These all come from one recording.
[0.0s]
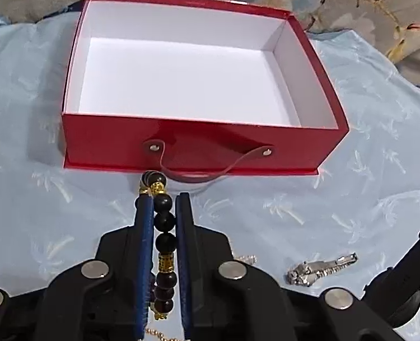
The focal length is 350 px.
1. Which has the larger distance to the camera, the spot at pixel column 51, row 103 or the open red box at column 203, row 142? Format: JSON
{"answer": "spot at pixel column 51, row 103"}
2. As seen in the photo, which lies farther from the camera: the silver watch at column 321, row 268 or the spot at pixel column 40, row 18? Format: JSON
{"answer": "spot at pixel column 40, row 18"}
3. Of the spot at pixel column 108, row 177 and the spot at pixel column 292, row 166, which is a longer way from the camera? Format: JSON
{"answer": "spot at pixel column 292, row 166"}
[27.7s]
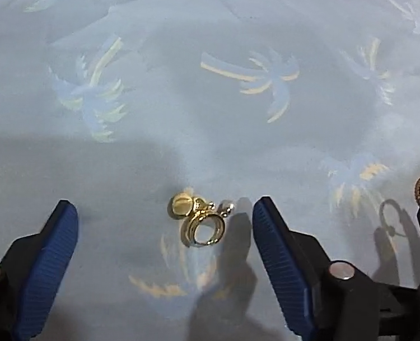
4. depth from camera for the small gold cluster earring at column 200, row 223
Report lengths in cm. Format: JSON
{"answer_cm": 13.3}
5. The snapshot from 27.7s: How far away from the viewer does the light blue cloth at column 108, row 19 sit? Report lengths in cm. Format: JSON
{"answer_cm": 15.8}
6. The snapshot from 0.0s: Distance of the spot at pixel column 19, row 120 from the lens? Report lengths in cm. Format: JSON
{"answer_cm": 39.2}
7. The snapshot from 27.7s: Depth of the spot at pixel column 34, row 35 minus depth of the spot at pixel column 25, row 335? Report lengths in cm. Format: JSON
{"answer_cm": 7.8}
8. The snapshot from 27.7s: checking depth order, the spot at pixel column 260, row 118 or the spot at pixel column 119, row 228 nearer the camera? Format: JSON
{"answer": "spot at pixel column 119, row 228"}
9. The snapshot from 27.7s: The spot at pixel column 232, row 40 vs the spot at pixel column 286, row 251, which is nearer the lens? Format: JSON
{"answer": "spot at pixel column 286, row 251"}
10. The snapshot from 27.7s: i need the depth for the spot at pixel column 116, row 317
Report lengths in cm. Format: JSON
{"answer_cm": 11.4}
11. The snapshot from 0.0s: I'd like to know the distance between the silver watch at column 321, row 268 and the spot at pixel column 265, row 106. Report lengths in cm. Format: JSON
{"answer_cm": 25.2}
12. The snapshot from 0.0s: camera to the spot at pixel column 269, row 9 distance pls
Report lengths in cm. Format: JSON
{"answer_cm": 50.0}
